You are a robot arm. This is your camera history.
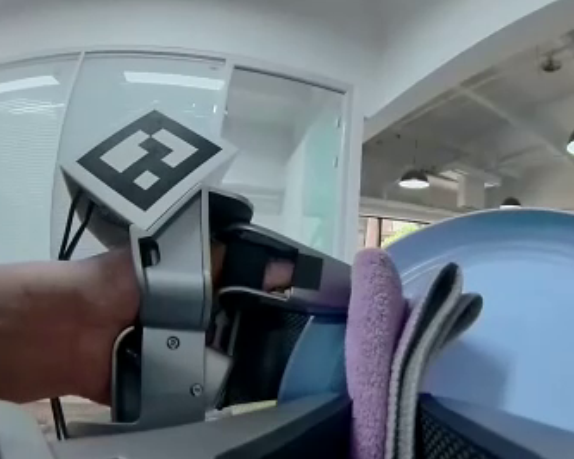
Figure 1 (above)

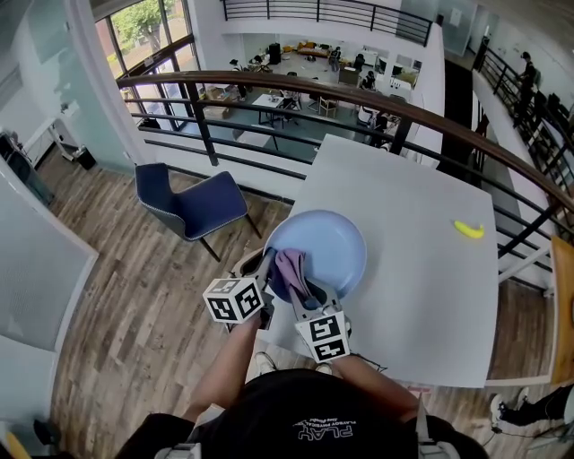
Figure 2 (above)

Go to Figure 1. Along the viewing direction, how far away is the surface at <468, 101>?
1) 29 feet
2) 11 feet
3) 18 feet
2)
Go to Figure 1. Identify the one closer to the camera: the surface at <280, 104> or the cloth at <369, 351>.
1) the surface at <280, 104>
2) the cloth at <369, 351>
2)
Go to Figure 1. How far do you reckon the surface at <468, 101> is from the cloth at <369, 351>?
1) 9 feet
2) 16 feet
2)
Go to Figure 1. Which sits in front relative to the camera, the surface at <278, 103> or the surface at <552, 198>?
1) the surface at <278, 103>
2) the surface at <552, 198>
1)
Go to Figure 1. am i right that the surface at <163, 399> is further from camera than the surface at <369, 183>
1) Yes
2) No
2)
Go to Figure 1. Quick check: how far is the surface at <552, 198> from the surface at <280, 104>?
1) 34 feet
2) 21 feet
2)
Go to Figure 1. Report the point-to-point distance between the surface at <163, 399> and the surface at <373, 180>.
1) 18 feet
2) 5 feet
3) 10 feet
1)
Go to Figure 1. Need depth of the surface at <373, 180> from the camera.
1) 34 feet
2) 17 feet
2)
